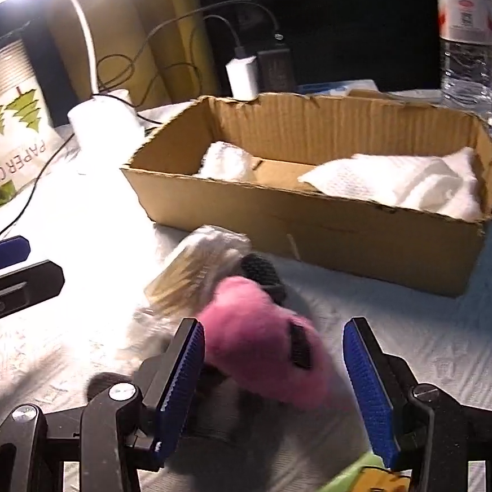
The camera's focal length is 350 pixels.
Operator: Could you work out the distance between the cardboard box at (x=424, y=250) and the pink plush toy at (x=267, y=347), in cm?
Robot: My estimate is 9.8 cm.
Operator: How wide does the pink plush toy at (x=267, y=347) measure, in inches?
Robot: Probably around 1.5 in.
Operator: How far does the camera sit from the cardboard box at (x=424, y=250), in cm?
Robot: 17.2 cm or so.
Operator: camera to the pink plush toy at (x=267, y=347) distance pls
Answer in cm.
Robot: It's about 13.3 cm away.
